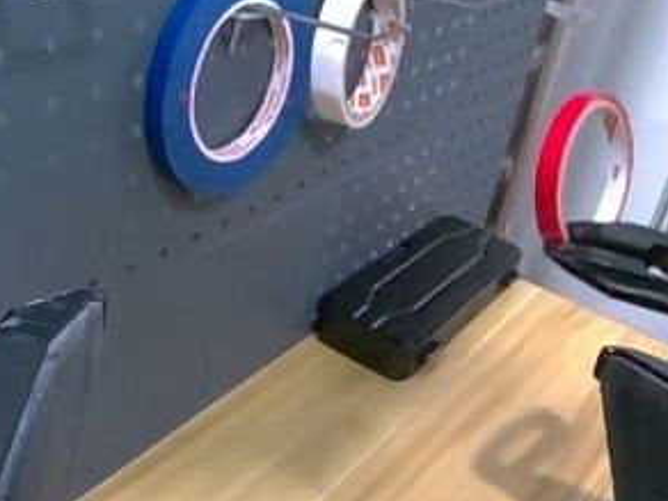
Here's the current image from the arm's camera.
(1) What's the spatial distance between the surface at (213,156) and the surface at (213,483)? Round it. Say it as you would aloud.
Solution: Twenty centimetres.
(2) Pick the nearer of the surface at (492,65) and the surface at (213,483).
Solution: The surface at (213,483).
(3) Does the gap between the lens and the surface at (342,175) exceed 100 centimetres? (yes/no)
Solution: No.
